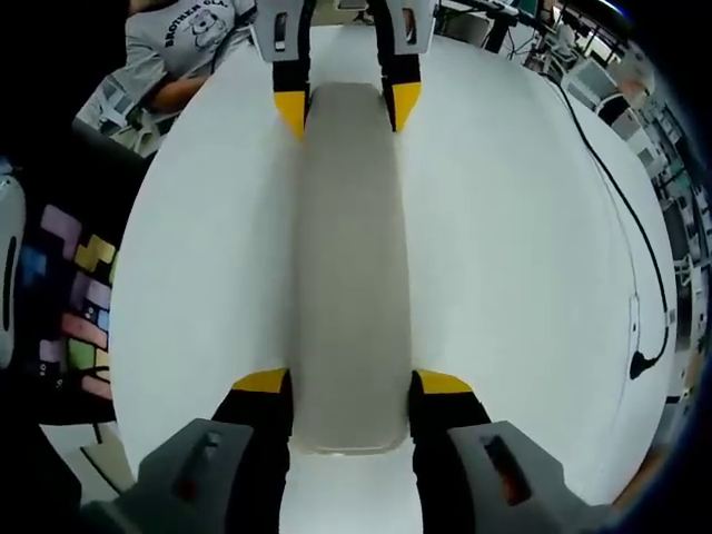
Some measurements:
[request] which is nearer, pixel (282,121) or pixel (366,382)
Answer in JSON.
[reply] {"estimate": "pixel (366,382)"}
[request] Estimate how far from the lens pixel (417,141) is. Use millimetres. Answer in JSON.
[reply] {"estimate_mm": 159}
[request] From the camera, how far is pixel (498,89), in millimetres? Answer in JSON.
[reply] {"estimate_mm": 192}
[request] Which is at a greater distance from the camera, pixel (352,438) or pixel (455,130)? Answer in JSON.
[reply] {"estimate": "pixel (455,130)"}
